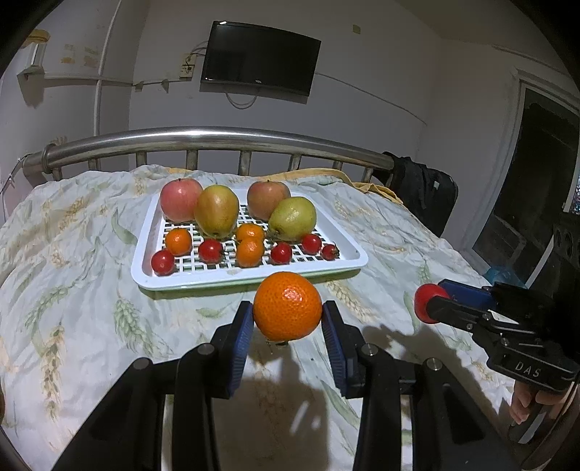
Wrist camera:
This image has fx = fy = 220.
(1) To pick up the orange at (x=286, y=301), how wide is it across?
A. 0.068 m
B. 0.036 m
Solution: B
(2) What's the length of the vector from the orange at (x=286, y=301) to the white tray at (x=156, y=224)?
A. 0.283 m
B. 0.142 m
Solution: A
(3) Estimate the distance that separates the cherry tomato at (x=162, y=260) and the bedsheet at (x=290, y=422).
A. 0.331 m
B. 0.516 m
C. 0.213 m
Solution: C
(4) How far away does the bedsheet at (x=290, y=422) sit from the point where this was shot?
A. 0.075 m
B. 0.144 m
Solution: B
